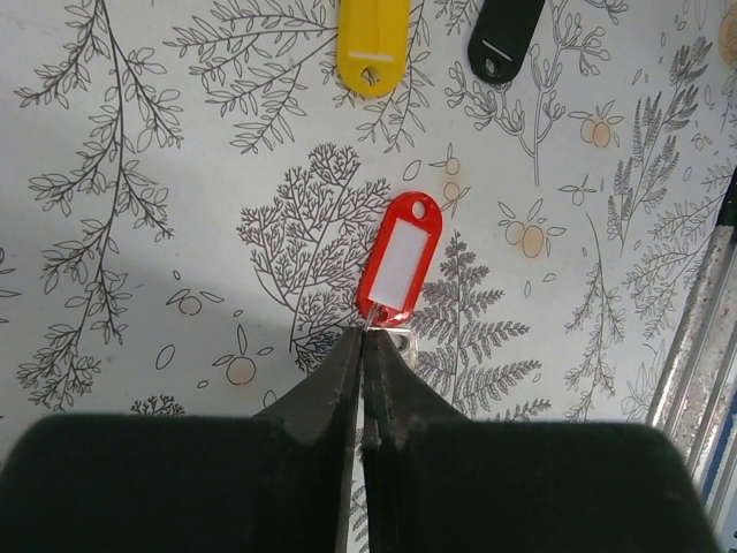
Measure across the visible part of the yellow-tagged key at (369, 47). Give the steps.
Physical size: about 2.2 cm
Opposite edges: (338, 46), (407, 49)
Apparent size = sqrt((407 - 338)^2 + (49 - 46)^2) = 69 px
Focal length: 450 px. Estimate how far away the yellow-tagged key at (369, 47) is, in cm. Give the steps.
Depth = focal length * physical size / apparent size = 450 * 2.2 / 69 = 14.3 cm
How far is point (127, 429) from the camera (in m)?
0.03
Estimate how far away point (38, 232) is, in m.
0.12
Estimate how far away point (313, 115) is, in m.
0.14
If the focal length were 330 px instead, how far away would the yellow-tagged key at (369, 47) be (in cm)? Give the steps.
Depth = focal length * physical size / apparent size = 330 * 2.2 / 69 = 10.5 cm
